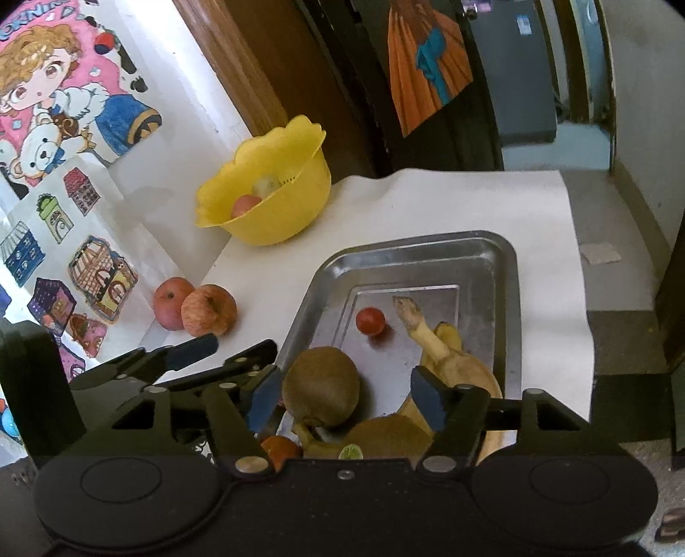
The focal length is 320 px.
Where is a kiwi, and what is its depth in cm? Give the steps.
Position in the image: (322, 379)
Edge pixels: (321, 347), (321, 426)
Span in the image = 426 - 347 = 79 px
Physical span: about 6.1 cm
Distance from the camera = focal length * physical span / span in the image = 320 * 6.1 / 79 = 24.7 cm
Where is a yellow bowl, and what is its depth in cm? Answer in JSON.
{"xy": [289, 153], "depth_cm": 46.9}
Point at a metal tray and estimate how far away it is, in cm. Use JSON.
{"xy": [462, 277], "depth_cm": 27.7}
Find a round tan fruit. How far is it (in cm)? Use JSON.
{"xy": [210, 310], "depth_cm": 33.1}
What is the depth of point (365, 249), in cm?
33.9
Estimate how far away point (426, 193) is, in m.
0.390
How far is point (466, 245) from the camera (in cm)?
28.6
